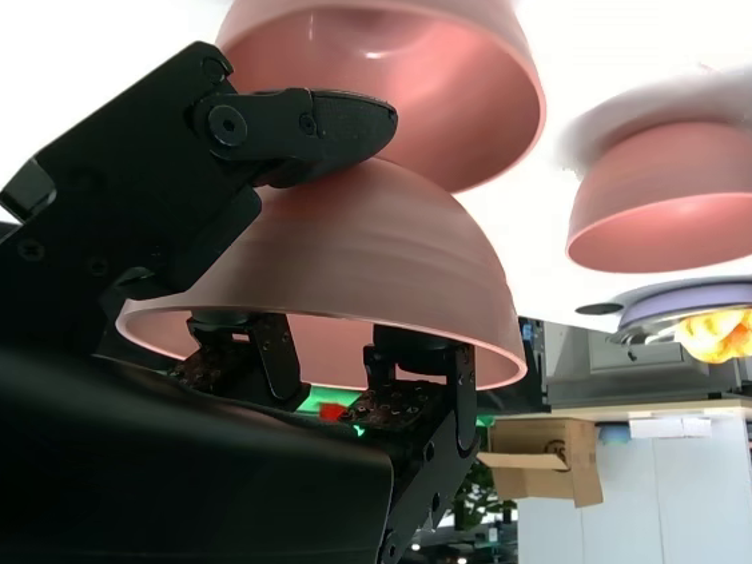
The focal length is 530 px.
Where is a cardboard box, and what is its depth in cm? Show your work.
Position in the image: (540, 457)
Opposite edges: (484, 463), (595, 463)
Size in pixels = 595 - 484 = 111 px
Actual size ~ 40.2 cm
Depth = focal length * actual size / size in pixels = 530 * 40.2 / 111 = 191.9 cm
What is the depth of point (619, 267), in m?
0.329
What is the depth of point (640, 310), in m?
0.560
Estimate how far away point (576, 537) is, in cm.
213.1
